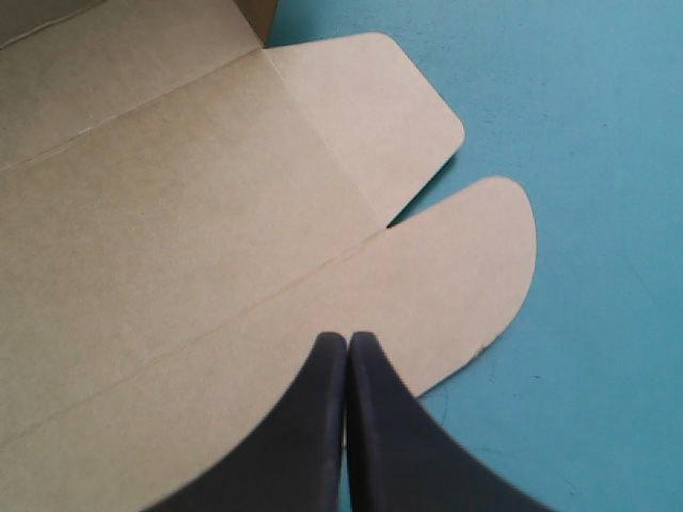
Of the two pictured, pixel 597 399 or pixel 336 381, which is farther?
pixel 597 399

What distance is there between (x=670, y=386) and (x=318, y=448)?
328 millimetres

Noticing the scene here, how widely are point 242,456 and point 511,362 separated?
286mm

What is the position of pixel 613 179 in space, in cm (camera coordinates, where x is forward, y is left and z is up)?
(39.6, -20.3, 3.8)

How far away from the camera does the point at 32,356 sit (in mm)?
304

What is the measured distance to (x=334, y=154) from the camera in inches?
15.01

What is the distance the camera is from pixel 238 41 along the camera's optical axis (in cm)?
41.6

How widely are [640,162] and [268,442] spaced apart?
41.4 cm

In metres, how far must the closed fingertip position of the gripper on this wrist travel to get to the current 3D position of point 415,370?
0.206

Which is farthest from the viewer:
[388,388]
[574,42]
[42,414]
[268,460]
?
[574,42]

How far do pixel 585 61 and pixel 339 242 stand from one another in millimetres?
279

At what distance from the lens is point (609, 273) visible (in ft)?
1.176

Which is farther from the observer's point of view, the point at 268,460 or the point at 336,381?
the point at 336,381

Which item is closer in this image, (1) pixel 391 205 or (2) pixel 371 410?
(2) pixel 371 410

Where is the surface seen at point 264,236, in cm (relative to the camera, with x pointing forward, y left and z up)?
(34.6, 5.0, -0.3)

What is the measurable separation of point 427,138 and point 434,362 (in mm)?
173

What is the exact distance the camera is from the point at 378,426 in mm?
81

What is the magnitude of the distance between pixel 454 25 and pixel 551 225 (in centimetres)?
21.1

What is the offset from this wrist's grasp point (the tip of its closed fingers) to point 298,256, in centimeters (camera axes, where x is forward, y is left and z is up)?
(22.0, 2.9, 1.6)

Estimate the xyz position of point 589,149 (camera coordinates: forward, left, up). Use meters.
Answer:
(0.409, -0.192, 0.062)

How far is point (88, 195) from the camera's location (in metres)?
0.349

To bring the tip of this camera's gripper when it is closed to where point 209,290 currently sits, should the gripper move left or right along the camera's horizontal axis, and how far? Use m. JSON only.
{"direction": "left", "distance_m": 0.082}

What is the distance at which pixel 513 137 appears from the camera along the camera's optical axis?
16.29 inches

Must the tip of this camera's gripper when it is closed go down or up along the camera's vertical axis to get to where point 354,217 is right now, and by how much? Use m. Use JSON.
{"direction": "up", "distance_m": 0.042}

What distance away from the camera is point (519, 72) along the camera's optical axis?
0.447 metres

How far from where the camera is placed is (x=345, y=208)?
36.2 cm

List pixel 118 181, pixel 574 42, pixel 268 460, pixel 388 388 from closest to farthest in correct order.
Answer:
pixel 268 460 → pixel 388 388 → pixel 118 181 → pixel 574 42
